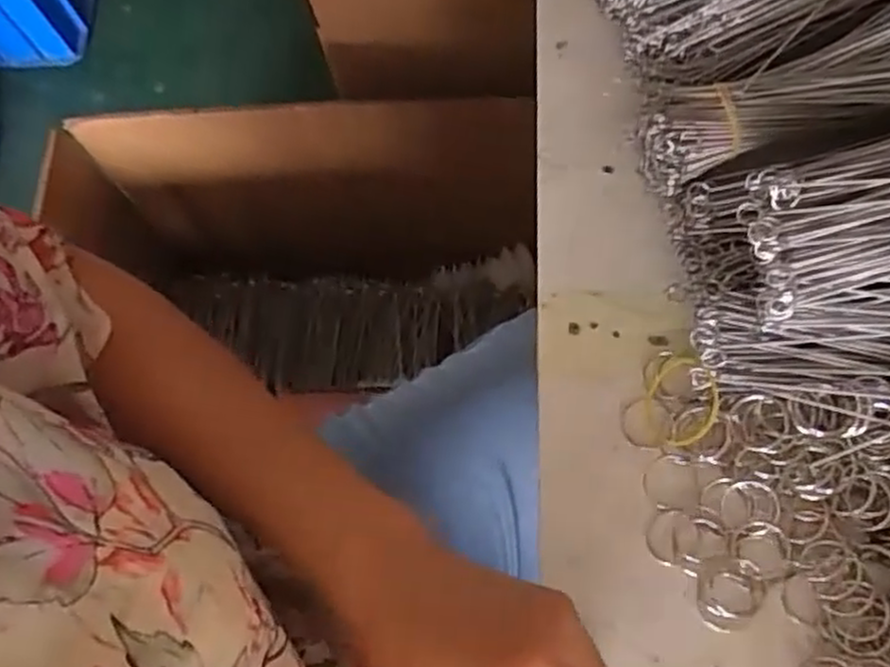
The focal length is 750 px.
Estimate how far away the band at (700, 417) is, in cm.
34.4
